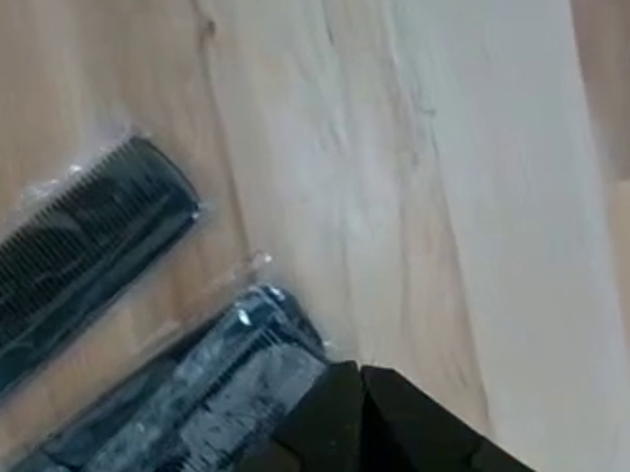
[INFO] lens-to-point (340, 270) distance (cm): 16.5
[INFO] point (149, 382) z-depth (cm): 15.7
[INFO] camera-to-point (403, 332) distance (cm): 16.8
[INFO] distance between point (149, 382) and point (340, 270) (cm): 5.7
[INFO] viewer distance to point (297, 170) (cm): 16.4
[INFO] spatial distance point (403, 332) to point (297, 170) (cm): 5.1
